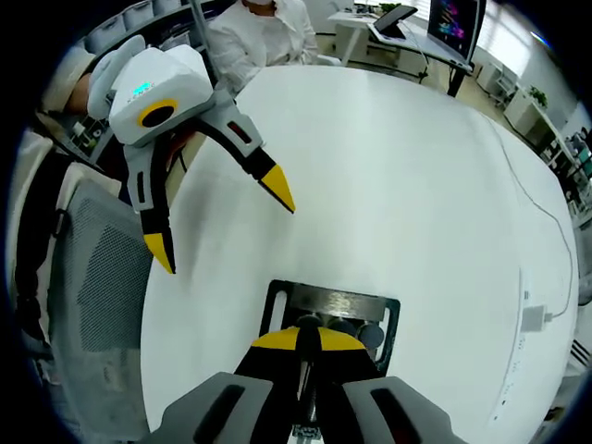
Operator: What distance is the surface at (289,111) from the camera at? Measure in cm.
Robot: It's roughly 28.4 cm from the lens.
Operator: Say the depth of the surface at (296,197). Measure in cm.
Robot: Around 22.8 cm.
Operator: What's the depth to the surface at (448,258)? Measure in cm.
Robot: Its depth is about 19.2 cm.
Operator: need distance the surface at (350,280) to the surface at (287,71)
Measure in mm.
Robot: Straight line: 474 mm.
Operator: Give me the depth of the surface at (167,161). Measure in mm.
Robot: It's about 143 mm away.
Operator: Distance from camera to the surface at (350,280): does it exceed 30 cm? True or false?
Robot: false
